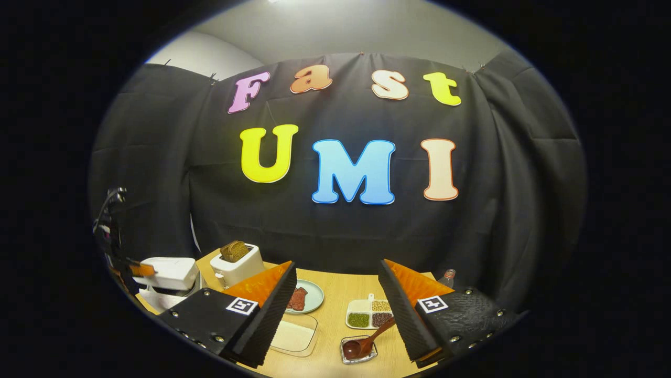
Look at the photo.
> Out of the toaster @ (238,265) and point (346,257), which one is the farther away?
Point (346,257).
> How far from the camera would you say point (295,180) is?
0.717 meters.
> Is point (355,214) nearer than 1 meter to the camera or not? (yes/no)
Yes.
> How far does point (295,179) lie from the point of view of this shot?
0.717 meters.
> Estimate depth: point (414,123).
0.641 meters.
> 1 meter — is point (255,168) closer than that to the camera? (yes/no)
Yes.
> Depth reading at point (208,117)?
0.682 meters.
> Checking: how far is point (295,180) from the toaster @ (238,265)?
0.458 meters.
